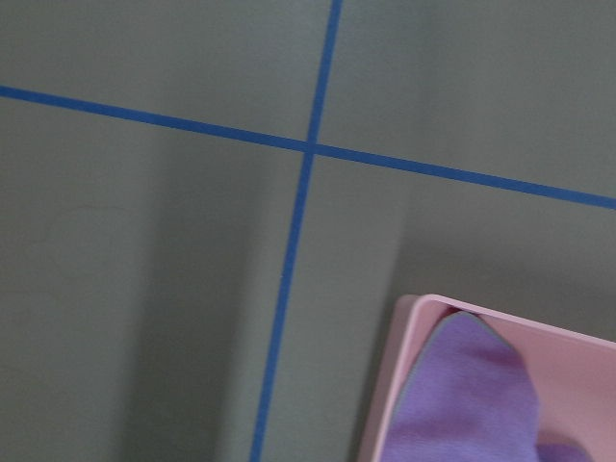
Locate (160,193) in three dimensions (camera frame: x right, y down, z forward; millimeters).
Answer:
(-139, -33, 416)

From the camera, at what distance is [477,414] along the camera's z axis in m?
0.383

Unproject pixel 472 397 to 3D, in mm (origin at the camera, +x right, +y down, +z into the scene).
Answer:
(142, 147, 389)

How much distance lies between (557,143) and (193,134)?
13.51 inches

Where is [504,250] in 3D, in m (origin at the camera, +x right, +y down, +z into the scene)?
(0.182, 0.020, 0.415)

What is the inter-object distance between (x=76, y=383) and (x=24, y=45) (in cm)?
32.3

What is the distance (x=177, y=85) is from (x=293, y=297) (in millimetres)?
228

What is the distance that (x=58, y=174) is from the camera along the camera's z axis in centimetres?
41.6

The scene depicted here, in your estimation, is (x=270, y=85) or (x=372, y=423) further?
(x=270, y=85)

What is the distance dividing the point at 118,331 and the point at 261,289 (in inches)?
5.40

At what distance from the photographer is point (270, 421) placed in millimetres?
408

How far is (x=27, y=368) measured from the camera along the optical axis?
411mm

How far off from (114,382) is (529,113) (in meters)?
0.463

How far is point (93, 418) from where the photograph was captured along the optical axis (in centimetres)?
40.9

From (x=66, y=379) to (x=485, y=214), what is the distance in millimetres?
418

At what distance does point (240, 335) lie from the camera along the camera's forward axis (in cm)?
41.1

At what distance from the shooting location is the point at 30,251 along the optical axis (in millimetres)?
413

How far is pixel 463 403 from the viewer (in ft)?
1.275

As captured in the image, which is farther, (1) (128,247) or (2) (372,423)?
(1) (128,247)

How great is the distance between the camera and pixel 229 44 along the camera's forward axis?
0.423 meters
